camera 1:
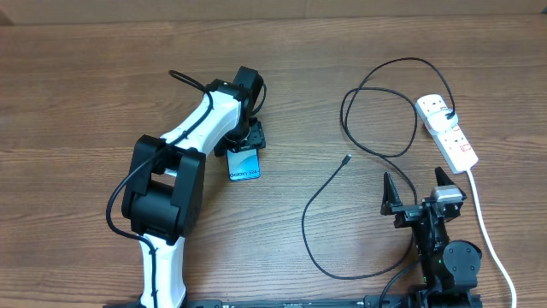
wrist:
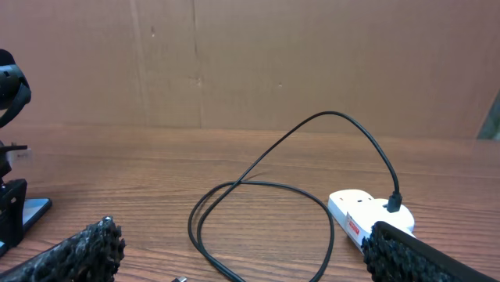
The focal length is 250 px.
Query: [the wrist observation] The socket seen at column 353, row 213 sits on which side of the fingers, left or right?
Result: right
